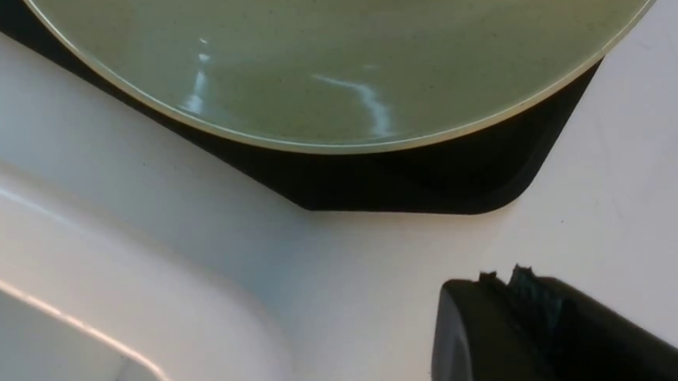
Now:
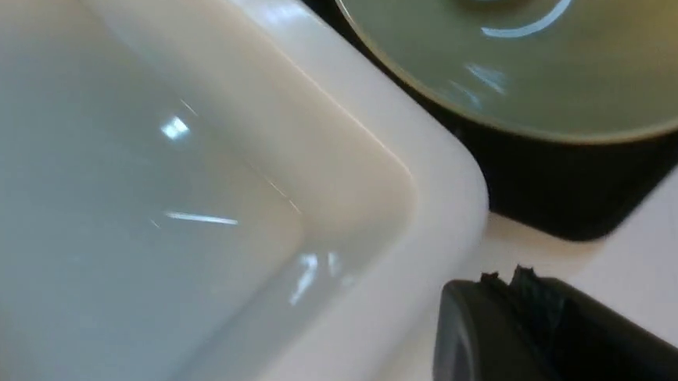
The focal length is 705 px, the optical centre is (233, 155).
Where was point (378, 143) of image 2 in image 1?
[102, 340]
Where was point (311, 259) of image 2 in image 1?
hidden
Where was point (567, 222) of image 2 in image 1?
[469, 191]
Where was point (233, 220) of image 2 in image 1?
hidden
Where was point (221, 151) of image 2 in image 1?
hidden
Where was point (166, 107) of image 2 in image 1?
out of view
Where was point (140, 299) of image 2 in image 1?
out of view
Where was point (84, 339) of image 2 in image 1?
out of view
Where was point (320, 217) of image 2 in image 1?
hidden
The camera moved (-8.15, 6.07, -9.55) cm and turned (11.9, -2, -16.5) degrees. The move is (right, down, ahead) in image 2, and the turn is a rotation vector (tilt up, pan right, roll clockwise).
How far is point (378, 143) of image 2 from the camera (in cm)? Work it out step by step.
Same point in image 1: (102, 340)
Lens distortion: small
Corrected for the turn = (102, 340) rotated by (-11.9, 2, 16.5) degrees = (46, 458)
Disparity in x = 46 - 378 = -332 px
Pixels from centre = 46 - 233 = -187 px
Depth = (focal length · move right - pixels from centre · move ahead) / disparity = (705 · (-8.15) - (-187) · (-9.55)) / (-332) = (-5745.75 - 1785.85) / (-332) = -7531.6 / (-332) = 22.7 cm
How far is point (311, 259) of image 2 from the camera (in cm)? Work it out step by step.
Same point in image 1: hidden, so can't triangulate
Depth by eye ≈ 35.7 cm
